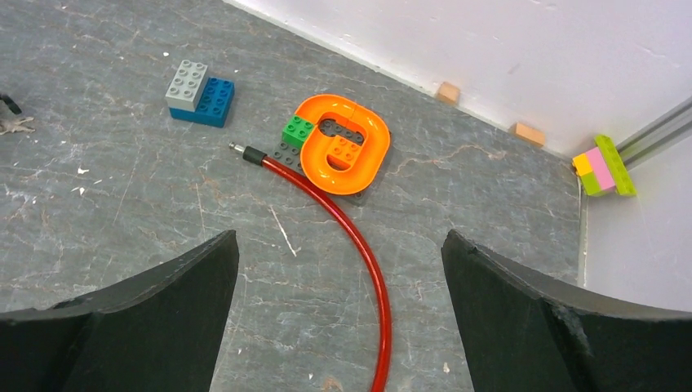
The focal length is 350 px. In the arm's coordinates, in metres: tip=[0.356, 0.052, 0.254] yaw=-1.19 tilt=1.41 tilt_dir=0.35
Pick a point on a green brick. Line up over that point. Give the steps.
Green brick: at (299, 126)
Going straight down, the gripper lands at: (290, 330)
Offset right in the picture ≈ -0.011 m (measured parallel to the ground, though from here the point appears right of the landing spot)
Offset up in the picture ≈ 0.236 m
Picture right, in the arm's axes = (cos(yaw), sin(yaw)) = (cos(-1.19), sin(-1.19)) = (0.372, -0.928)
Picture up, in the arm's axes = (-sin(yaw), cos(yaw)) = (0.928, 0.372)
Move = offset right × picture right + offset up × picture up = -0.011 × (0.372, -0.928) + 0.236 × (0.928, 0.372) = (0.215, 0.098) m
Target = tip + move = (0.356, 0.052) + (0.215, 0.098) = (0.571, 0.150) m
Distance to move = √(0.215² + 0.098²) = 0.236 m
Lined up to begin with (within 0.02 m)? 0.236 ≥ 0.02, so no
